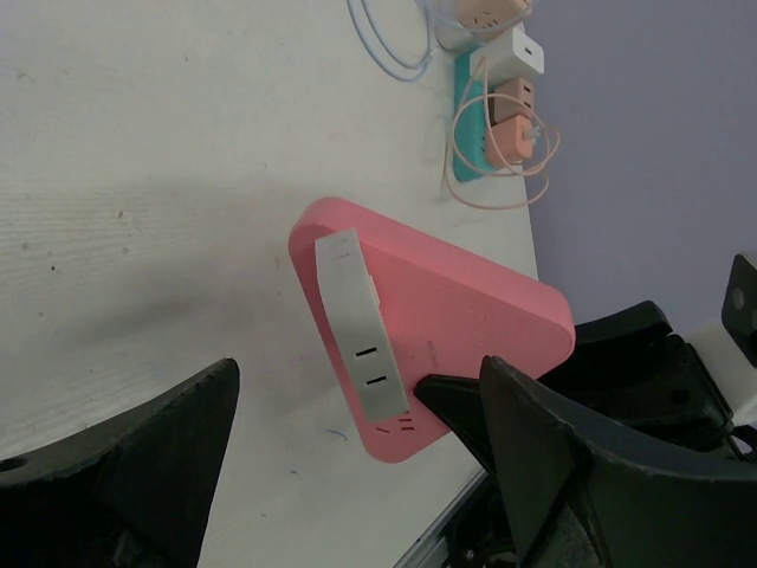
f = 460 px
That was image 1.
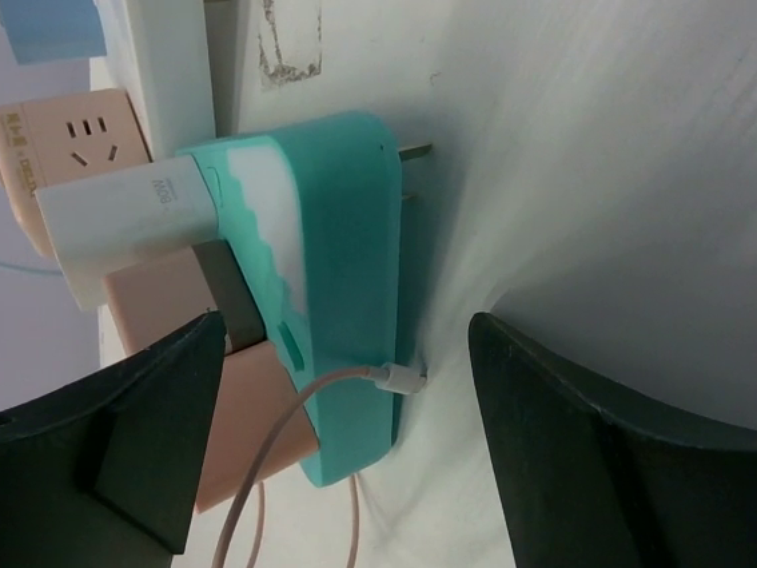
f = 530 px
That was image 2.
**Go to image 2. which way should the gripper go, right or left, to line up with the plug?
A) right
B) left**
B)

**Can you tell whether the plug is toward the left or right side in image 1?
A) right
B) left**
A)

